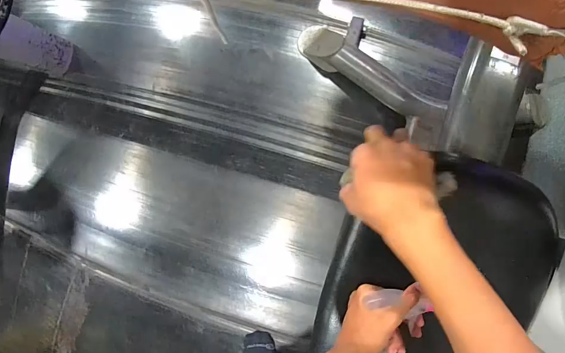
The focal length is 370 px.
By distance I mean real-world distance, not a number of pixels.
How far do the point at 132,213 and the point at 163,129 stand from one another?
25.1 centimetres

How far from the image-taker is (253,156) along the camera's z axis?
95.5cm

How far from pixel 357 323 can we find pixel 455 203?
193mm

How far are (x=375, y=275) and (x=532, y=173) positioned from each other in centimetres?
74.6

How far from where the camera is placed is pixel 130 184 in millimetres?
986

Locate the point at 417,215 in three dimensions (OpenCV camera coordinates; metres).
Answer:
(0.111, 0.031, 0.284)

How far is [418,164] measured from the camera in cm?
32.1

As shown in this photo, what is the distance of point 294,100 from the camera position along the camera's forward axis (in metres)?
0.948

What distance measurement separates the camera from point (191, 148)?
978 millimetres

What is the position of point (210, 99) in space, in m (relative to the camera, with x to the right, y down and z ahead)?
(-0.203, -0.214, 0.984)

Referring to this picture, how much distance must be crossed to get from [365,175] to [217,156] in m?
0.686

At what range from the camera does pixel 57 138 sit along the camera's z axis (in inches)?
41.88

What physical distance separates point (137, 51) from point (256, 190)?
0.595 metres

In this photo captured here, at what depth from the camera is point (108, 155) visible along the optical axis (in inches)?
39.59

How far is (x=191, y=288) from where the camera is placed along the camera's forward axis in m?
0.981

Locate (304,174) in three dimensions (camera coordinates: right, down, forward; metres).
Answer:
(0.057, -0.006, 0.951)

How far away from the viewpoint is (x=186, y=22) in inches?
39.89
